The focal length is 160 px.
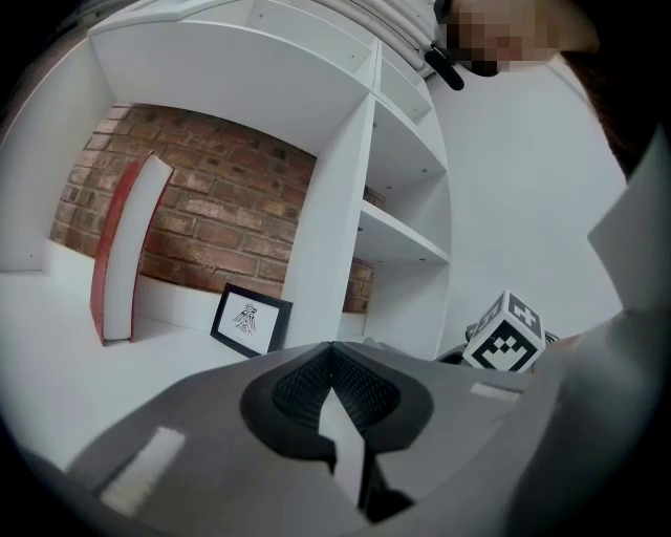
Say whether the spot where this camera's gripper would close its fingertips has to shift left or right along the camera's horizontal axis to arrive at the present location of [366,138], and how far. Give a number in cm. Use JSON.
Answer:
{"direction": "right", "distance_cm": 3.7}

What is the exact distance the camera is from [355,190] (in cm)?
17.1

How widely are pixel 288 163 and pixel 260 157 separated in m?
0.09

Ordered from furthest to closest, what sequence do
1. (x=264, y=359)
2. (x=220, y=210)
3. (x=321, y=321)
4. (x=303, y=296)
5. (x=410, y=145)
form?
1. (x=220, y=210)
2. (x=410, y=145)
3. (x=303, y=296)
4. (x=321, y=321)
5. (x=264, y=359)

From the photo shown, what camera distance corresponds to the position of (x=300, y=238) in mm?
316

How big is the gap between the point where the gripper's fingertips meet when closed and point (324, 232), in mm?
146

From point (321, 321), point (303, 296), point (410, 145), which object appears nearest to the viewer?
point (321, 321)

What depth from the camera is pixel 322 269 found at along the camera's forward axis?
7.46 inches

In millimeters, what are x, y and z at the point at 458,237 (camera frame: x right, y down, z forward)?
(536, -128, 575)

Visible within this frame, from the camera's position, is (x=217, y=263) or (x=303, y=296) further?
(x=217, y=263)

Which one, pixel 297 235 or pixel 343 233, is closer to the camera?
pixel 343 233

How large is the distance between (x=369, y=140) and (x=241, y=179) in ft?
1.18

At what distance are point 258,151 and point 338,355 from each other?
0.54 m

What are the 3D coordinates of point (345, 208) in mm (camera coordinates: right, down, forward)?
(13, -68, 176)

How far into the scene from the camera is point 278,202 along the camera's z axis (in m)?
0.42

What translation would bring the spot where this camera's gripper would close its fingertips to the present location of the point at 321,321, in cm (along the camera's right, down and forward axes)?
(-2.2, 0.5, 5.5)

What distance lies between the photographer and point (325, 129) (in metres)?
0.31

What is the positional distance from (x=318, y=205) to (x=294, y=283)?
5.81 inches

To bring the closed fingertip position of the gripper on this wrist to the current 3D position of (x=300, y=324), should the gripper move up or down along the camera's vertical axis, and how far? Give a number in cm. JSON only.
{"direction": "down", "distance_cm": 2.7}

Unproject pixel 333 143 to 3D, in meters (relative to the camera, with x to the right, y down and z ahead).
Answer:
(-0.001, -0.269, 0.291)

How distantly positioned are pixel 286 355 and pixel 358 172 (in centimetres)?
19.6

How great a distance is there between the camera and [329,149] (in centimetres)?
30.9

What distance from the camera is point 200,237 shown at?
1.053ft

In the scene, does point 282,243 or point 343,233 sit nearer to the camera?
point 343,233

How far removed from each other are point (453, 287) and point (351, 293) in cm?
42.6

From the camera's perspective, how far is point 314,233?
9.76 inches

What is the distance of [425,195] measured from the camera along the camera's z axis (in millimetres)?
380
